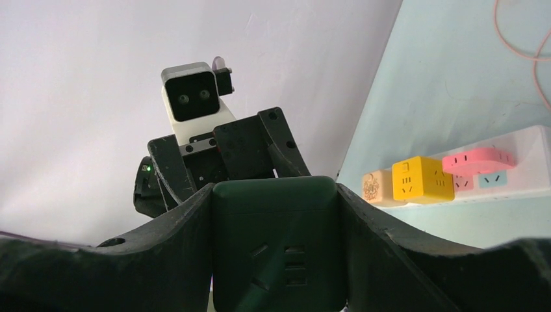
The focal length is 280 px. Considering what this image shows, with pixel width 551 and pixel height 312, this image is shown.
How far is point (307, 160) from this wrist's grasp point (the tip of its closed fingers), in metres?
0.682

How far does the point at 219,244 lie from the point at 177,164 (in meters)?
0.108

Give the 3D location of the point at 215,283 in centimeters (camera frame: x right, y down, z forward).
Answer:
(-2.5, 5.1, 11.4)

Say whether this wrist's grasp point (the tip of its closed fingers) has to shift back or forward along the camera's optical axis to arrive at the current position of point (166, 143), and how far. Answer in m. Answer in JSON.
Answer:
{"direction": "forward", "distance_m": 0.065}

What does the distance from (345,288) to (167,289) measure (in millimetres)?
71

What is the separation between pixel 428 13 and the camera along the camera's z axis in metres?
0.568

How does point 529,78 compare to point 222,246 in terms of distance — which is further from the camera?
point 529,78

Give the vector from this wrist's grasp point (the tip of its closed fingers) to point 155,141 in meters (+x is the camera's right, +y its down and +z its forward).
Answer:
(-0.093, -0.029, 0.065)

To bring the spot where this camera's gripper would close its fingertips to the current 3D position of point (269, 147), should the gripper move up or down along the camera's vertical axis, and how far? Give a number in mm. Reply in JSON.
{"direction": "up", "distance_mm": 25}

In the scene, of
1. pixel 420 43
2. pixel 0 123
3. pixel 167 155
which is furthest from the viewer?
pixel 0 123

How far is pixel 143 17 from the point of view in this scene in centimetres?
61.8

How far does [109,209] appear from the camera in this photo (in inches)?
29.01

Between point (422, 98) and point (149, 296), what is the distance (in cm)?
58.4

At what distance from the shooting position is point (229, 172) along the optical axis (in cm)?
23.3

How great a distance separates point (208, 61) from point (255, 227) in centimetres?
64.1

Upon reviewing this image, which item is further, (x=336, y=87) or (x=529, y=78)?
(x=336, y=87)

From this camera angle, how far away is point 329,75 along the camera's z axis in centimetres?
75.9

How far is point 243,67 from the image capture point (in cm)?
70.2

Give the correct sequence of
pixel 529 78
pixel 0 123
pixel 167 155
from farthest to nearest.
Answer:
pixel 0 123, pixel 529 78, pixel 167 155

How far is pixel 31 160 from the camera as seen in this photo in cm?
66.0

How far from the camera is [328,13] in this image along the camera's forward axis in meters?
0.708

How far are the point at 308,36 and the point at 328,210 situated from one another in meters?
0.687

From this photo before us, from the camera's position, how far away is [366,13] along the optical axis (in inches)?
28.72

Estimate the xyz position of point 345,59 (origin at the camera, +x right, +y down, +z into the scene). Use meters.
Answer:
(0.183, -0.265, 0.755)

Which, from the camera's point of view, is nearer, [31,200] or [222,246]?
[222,246]

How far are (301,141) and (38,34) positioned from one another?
0.649 metres

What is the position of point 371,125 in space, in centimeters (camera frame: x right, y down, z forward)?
(22.8, -7.8, 67.6)
